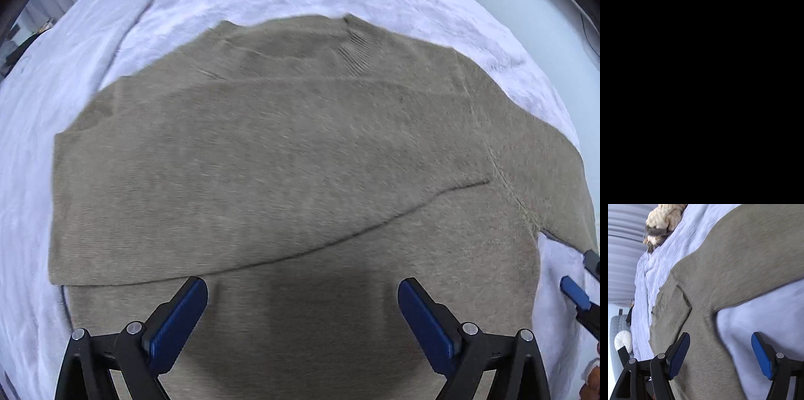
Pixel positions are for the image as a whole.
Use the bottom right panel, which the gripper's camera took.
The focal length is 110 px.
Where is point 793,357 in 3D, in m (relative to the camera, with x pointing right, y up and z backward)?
(0.076, -0.050, -0.062)

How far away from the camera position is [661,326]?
344 millimetres

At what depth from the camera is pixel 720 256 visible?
0.481ft

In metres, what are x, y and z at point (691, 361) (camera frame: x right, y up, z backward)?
(-0.034, -0.122, -0.199)

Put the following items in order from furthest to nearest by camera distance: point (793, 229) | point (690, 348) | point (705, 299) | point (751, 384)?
point (690, 348) > point (705, 299) > point (751, 384) > point (793, 229)

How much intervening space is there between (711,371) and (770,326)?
0.121m

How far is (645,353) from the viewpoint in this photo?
22.25 inches

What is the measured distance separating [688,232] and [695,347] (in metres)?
0.263

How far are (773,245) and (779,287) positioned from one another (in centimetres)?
4.4

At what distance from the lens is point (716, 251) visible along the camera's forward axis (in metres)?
0.153

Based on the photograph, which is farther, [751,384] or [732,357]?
[732,357]

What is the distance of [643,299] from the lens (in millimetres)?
681

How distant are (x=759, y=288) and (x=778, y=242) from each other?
0.178 feet

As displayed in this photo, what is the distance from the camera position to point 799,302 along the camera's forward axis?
0.068 m

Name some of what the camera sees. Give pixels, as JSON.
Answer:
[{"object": "round white cushion", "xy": [623, 339]}]

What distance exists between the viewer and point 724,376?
126mm

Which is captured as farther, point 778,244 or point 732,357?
point 732,357

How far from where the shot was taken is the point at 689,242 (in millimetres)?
233
